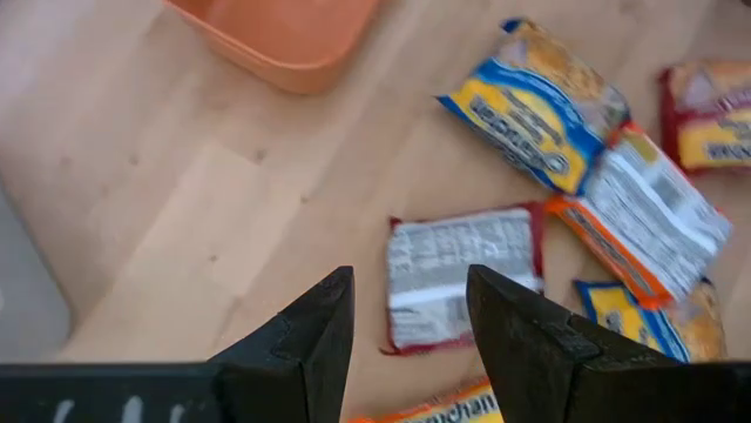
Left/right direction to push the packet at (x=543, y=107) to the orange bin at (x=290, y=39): left.
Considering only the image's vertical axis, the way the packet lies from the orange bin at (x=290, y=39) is down.
